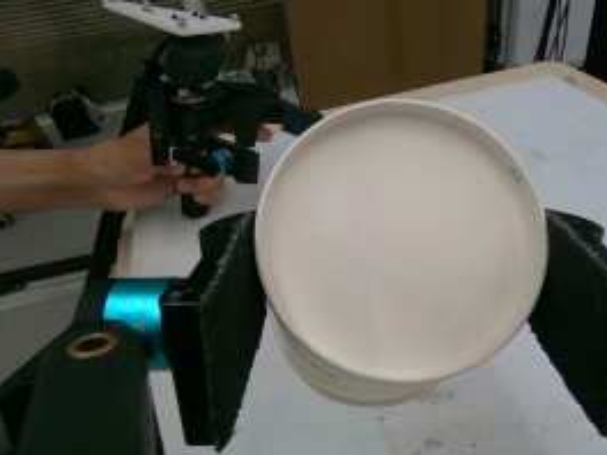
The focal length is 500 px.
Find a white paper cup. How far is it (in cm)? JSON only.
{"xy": [401, 221], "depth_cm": 9.7}
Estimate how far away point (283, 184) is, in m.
0.10
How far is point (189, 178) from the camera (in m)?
0.41
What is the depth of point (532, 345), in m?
0.30
